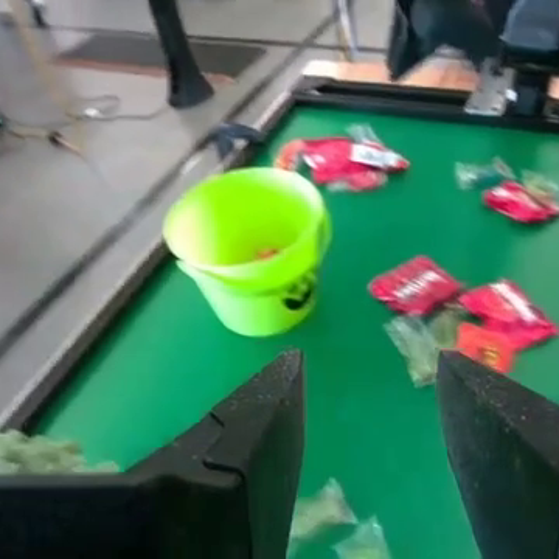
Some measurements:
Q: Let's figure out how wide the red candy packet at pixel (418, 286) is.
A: 77 millimeters
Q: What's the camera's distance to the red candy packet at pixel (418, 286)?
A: 531 millimeters
